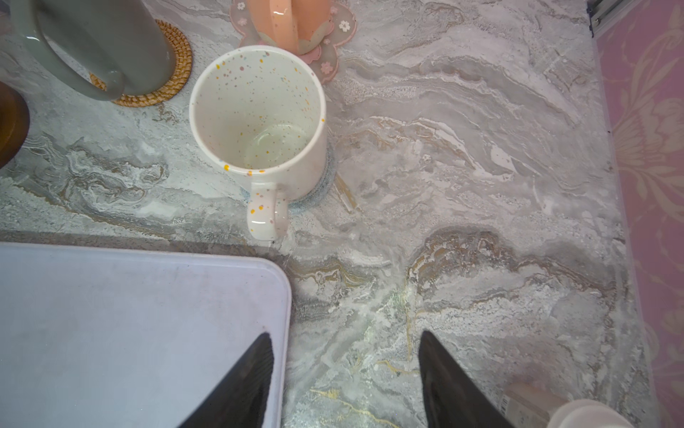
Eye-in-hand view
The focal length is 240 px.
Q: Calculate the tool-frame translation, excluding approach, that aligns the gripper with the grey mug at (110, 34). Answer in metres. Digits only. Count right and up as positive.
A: [-0.201, 0.121]
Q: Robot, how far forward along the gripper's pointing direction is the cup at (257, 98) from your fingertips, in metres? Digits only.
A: 0.168
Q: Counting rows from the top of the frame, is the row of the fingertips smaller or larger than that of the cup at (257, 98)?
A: Larger.
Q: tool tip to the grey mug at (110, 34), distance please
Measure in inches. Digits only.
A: 11.7
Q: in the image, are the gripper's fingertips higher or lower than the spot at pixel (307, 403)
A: Higher.
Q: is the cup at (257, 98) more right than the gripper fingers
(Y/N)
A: N.
